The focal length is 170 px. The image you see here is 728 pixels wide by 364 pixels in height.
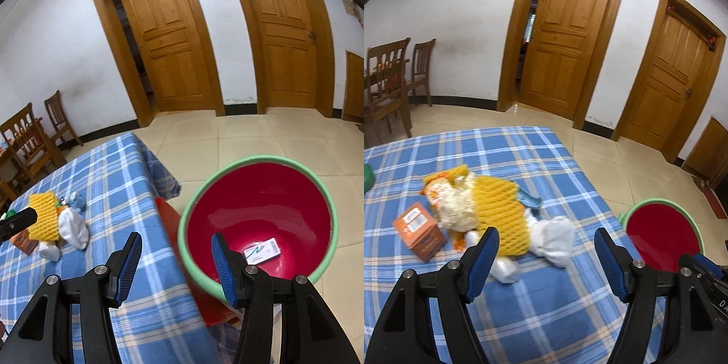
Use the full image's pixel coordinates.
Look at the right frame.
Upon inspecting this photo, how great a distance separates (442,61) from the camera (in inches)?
54.10

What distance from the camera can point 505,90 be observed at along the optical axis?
1642 millimetres

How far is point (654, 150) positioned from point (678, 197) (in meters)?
0.864

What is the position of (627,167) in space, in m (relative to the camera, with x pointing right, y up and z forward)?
(0.751, 0.130, 1.462)

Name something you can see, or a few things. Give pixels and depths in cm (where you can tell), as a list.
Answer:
- white crumpled tissue (553, 241): 17.2 cm
- orange wrapper (439, 191): 19.1 cm
- blue plaid bench (523, 314): 14.2 cm
- yellow foam net (503, 218)

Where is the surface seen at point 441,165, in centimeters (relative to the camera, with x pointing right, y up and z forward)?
(-19.2, 3.0, 27.4)

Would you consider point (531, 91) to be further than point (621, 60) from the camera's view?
Yes

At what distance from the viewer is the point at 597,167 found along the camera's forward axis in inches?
53.24

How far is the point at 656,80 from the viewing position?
1.408 metres

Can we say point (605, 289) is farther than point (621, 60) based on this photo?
No

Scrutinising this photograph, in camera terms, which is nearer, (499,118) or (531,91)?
(499,118)

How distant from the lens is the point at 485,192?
0.519 feet

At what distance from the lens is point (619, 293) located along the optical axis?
62 millimetres

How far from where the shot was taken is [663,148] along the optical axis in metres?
1.940

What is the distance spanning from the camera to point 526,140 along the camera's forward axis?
381mm

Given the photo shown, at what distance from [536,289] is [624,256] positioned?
0.130 metres

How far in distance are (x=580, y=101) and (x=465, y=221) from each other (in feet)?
5.867

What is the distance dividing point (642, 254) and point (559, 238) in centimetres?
45.6
